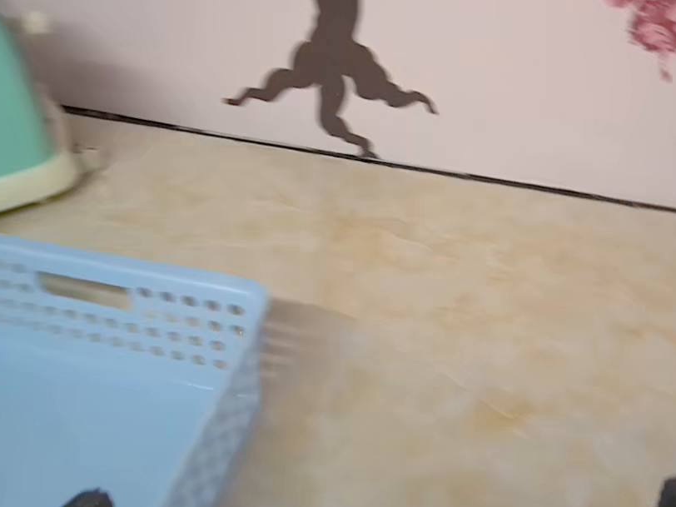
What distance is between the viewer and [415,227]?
0.52 m

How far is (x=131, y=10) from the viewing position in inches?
25.35

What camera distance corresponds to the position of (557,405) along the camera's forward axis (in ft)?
1.20

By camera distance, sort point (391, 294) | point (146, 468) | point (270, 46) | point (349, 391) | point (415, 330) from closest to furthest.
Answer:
point (146, 468) → point (349, 391) → point (415, 330) → point (391, 294) → point (270, 46)

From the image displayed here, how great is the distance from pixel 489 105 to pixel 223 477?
42.9 centimetres

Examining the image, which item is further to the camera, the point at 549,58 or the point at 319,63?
the point at 319,63

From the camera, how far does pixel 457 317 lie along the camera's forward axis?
42.7 cm

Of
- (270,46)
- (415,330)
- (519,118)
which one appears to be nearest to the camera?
(415,330)

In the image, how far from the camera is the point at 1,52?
472mm

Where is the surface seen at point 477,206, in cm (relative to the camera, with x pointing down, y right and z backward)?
(-4.6, 13.9, -53.8)

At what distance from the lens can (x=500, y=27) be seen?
537mm

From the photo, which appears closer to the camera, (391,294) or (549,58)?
(391,294)

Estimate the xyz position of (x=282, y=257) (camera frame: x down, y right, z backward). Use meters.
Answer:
(0.001, -0.045, -0.486)

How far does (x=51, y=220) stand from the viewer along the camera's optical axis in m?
0.54

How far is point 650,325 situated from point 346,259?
0.805 feet

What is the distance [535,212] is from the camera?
20.84 inches

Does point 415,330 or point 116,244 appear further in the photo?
point 116,244

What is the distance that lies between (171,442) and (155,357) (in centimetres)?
5.5

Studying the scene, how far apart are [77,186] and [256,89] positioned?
0.699ft

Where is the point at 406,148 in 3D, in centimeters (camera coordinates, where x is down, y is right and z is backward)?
(-11.5, 8.1, -63.1)

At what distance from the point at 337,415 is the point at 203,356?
9.2 cm

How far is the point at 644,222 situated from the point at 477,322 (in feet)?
0.73

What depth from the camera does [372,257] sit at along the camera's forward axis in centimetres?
48.3
